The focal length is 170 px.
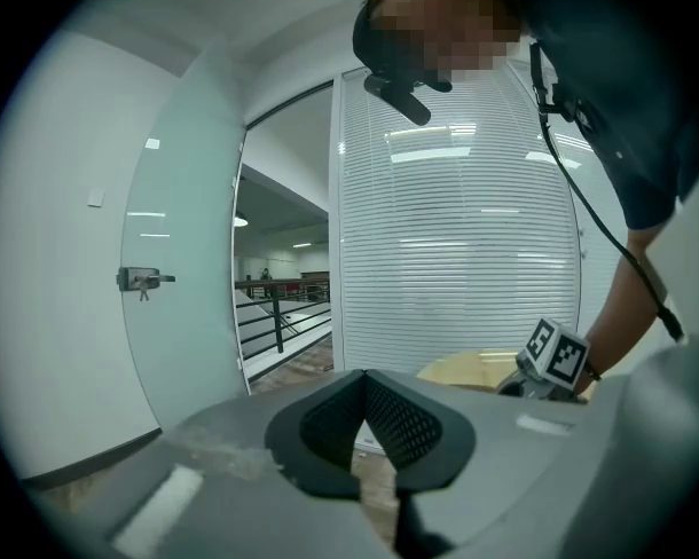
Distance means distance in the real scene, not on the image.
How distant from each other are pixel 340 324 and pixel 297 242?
3.318 metres

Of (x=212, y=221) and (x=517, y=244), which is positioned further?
(x=212, y=221)

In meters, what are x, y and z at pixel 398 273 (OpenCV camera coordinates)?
(0.200, -0.026, 0.694)

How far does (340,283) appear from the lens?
2.557ft

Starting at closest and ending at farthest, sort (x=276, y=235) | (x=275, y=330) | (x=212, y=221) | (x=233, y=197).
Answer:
(x=212, y=221), (x=233, y=197), (x=275, y=330), (x=276, y=235)

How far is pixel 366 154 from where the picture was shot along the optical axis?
2.313 ft

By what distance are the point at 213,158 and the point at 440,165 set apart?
1.374 meters

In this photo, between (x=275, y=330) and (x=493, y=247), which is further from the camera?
(x=275, y=330)

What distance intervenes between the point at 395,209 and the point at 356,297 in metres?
0.417

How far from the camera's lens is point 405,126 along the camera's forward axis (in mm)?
629

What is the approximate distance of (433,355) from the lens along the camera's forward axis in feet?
2.144

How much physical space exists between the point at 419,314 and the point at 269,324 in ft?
6.174

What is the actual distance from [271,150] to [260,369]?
95.98 inches

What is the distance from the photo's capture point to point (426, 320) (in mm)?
660

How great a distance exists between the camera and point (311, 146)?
223.1cm

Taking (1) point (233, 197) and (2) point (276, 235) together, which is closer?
(1) point (233, 197)

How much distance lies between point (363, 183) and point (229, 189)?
104.1 centimetres

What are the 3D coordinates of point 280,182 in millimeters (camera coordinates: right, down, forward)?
(-899, -1243, 1981)

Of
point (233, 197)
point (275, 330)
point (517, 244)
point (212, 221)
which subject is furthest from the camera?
point (275, 330)

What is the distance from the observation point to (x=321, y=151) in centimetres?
237.7

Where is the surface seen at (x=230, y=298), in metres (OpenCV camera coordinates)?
(-0.914, 0.146, 1.191)

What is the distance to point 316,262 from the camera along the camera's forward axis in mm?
3647

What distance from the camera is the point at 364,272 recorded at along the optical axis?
29.27 inches
